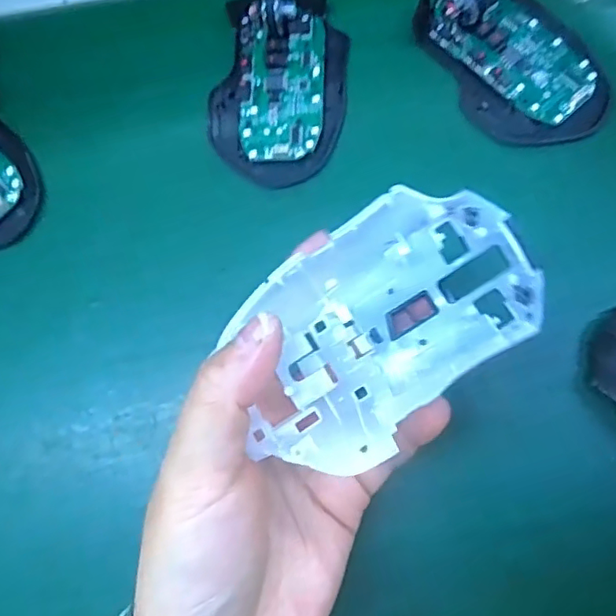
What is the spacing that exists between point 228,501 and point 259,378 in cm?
3.6

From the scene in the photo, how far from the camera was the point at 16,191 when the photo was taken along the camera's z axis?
1.068 feet

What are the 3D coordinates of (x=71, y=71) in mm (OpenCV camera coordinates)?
(-141, -142, 343)

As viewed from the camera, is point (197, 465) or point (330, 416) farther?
point (330, 416)

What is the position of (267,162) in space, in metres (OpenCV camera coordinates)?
(-0.021, -0.079, 0.308)

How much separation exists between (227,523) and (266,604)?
0.116ft

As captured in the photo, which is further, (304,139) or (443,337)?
(304,139)

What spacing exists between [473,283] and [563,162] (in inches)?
6.21

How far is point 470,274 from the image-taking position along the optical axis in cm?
20.6

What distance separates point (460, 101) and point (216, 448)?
236mm

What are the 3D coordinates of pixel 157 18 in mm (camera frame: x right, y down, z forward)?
(-91, -176, 343)

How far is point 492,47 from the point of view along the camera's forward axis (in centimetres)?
29.9

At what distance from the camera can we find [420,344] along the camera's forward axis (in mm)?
212

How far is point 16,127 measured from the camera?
337 millimetres

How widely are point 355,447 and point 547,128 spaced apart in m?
0.208

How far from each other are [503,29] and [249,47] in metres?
0.142

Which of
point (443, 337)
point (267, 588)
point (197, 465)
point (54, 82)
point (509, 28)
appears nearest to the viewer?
point (197, 465)

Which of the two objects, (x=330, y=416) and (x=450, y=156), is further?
(x=450, y=156)

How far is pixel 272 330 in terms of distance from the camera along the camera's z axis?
174 mm

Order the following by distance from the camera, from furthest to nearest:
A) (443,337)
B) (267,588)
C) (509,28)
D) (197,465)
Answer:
(509,28)
(443,337)
(267,588)
(197,465)

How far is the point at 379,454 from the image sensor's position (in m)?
0.185

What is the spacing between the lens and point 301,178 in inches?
12.32

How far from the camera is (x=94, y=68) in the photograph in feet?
1.128
